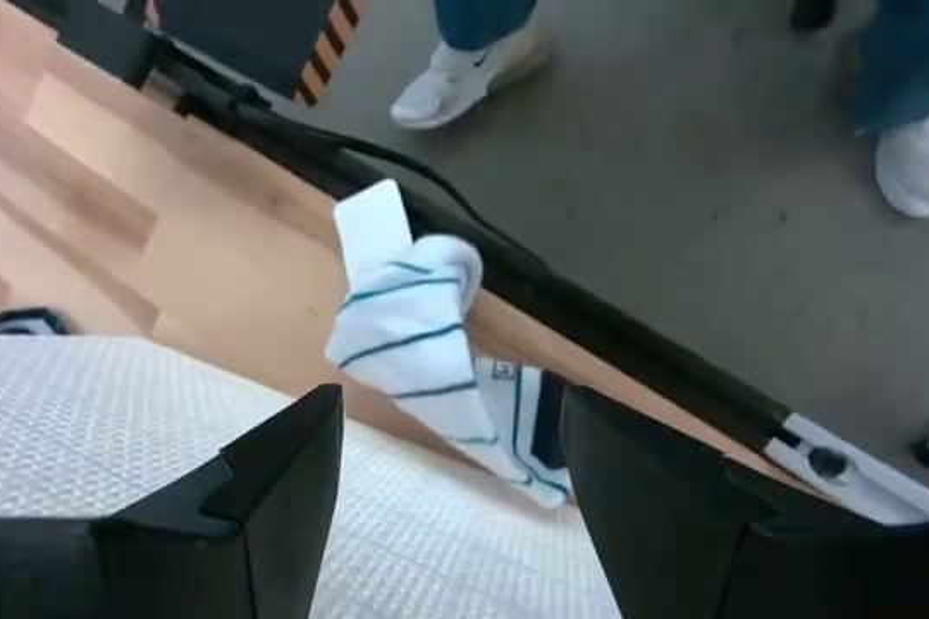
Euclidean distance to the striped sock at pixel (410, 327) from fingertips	7.4 cm
